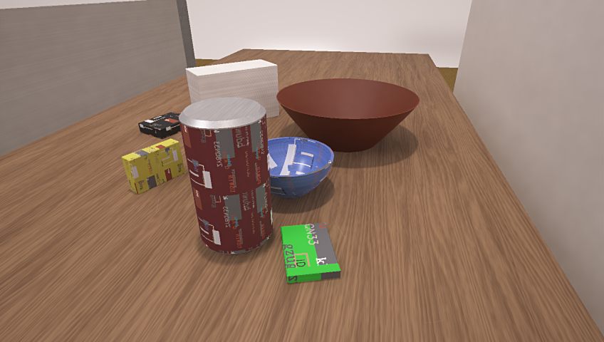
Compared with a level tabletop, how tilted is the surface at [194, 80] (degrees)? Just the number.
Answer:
90
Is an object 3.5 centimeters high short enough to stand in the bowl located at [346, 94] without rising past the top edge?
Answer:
Yes.
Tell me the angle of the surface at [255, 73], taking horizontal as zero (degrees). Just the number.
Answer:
90
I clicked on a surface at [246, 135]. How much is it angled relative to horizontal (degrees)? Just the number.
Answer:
90
